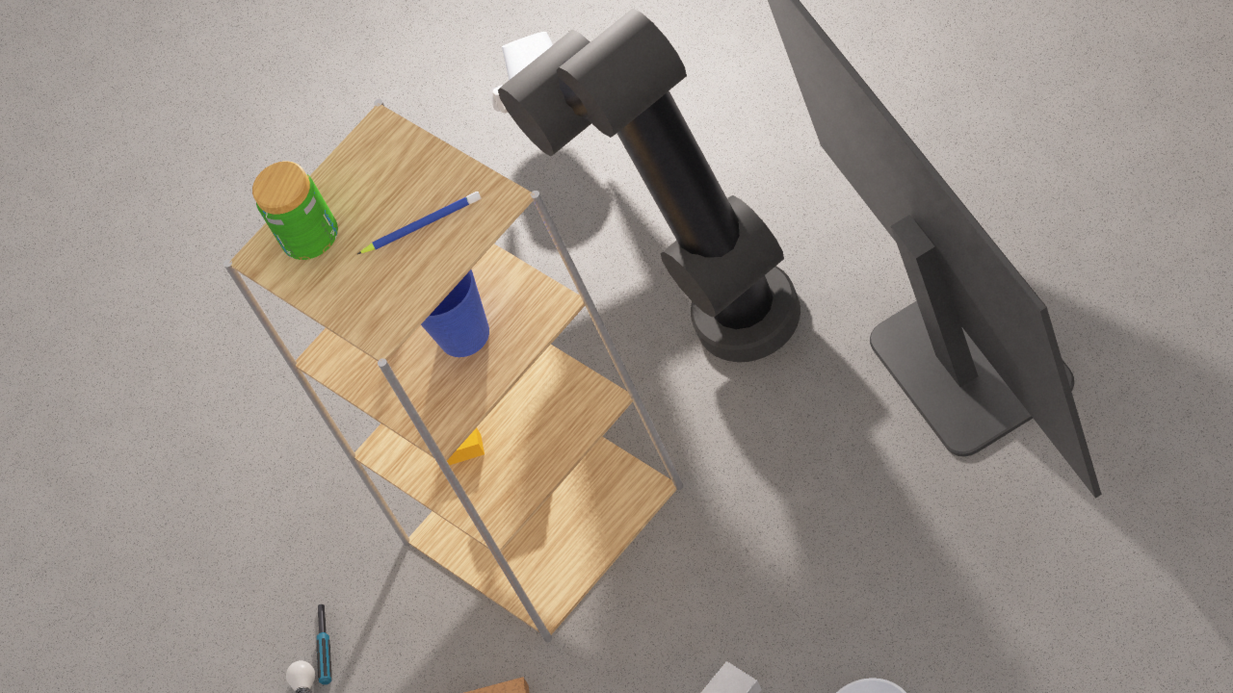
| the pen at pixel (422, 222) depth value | 344 centimetres |
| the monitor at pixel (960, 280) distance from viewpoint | 364 centimetres |
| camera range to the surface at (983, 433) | 383 centimetres |
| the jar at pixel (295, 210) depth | 340 centimetres |
